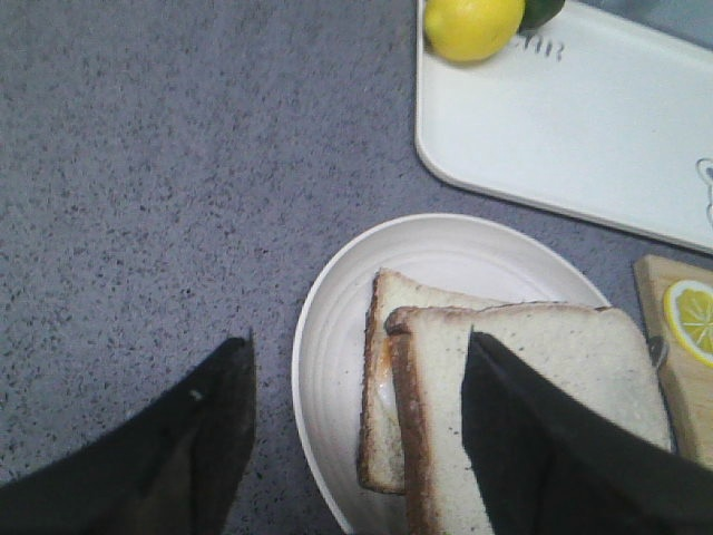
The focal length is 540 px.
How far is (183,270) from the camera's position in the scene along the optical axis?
0.28 metres

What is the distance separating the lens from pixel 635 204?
405 mm

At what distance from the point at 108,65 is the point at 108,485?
0.32 meters

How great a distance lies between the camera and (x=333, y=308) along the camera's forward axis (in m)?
0.28

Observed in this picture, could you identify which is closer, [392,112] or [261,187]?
[261,187]

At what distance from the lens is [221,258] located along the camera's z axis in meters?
0.28

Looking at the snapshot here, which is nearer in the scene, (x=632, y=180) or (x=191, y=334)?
(x=191, y=334)

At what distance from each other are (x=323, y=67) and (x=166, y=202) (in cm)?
15.8

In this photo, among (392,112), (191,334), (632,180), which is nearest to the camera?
(191,334)

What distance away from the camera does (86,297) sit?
0.26 m

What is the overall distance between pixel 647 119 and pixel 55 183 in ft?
1.47

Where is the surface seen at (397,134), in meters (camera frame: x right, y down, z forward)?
(0.027, -0.074, 0.372)

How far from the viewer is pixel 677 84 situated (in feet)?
1.69

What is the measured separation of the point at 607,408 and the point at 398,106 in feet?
0.77

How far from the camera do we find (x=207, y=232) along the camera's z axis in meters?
0.29

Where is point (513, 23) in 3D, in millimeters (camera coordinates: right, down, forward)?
(116, -163, 409)

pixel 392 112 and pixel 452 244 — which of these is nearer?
pixel 452 244

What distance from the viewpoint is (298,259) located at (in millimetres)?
299

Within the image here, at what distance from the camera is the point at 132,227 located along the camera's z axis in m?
0.28

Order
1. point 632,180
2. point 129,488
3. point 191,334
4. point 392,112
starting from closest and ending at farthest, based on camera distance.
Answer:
point 129,488
point 191,334
point 392,112
point 632,180

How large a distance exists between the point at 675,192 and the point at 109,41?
0.42m

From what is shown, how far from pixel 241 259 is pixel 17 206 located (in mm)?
109

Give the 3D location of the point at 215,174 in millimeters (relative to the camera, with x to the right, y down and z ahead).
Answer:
(-81, -39, 311)
